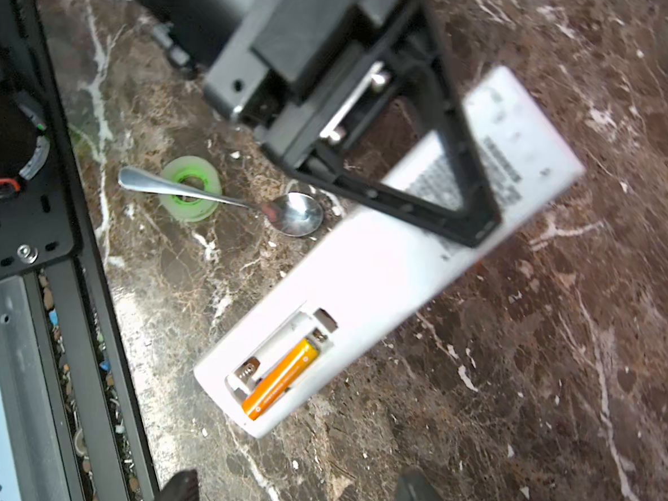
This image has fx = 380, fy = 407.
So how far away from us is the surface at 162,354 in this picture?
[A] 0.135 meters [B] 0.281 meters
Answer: [B] 0.281 meters
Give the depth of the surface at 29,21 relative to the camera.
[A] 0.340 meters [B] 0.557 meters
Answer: [A] 0.340 meters
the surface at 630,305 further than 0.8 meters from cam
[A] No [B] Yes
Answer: [A] No
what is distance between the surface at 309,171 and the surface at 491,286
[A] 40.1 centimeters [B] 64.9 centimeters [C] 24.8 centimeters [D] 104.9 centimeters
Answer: [C] 24.8 centimeters
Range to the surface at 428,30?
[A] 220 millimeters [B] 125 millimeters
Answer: [B] 125 millimeters
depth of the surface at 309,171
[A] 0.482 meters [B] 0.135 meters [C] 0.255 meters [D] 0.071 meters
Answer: [B] 0.135 meters
